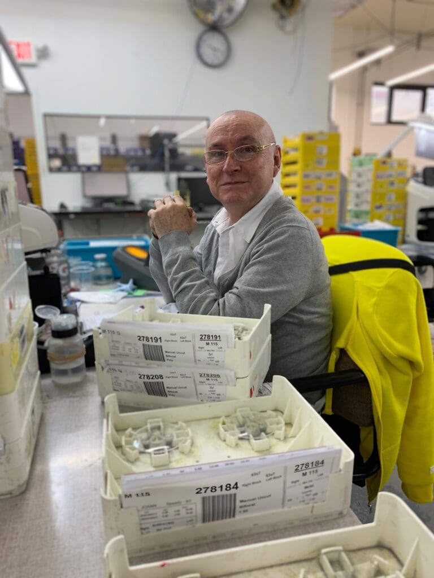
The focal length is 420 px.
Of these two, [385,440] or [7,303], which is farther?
[385,440]

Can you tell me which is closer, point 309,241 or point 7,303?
point 7,303

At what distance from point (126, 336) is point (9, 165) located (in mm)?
401

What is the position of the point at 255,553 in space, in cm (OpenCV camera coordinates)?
(4, 29, 45)

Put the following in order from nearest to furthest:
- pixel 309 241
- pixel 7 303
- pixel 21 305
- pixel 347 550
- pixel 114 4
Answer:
pixel 347 550, pixel 7 303, pixel 21 305, pixel 309 241, pixel 114 4

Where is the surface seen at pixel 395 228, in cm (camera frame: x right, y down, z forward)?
(173, -58, 404)

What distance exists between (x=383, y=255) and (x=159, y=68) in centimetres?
468

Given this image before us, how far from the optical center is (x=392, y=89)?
9008 millimetres

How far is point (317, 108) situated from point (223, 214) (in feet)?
15.6

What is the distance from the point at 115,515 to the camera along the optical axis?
19.1 inches

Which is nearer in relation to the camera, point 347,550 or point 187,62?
point 347,550

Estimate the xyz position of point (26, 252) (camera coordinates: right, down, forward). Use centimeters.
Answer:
(-64, -12, 139)

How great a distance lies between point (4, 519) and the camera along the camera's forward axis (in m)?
0.62

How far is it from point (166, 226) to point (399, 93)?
992 cm

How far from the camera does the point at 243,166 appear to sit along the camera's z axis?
105 cm

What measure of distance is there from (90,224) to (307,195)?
8.19ft

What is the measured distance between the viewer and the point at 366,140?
30.2ft

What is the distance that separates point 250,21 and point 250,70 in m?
0.54

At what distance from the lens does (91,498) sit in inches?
25.9

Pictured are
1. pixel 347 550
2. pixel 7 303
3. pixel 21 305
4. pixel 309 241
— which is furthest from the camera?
pixel 309 241

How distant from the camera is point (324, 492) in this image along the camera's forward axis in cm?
55

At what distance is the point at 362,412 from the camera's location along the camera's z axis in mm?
1096

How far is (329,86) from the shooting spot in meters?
5.30
